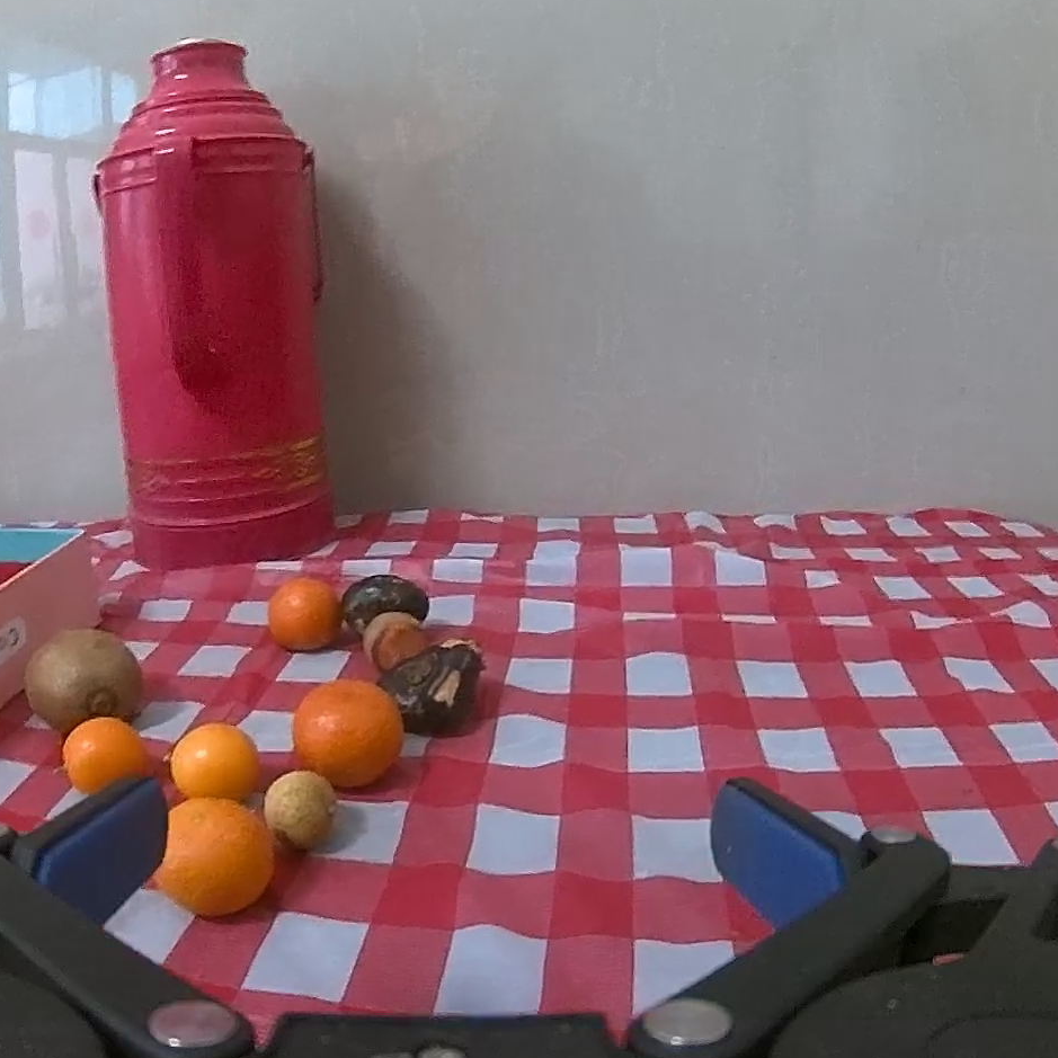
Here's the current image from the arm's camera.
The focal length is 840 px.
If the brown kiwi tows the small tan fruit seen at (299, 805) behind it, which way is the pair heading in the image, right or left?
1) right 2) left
2) left
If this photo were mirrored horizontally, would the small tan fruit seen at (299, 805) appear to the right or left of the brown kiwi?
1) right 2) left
2) left
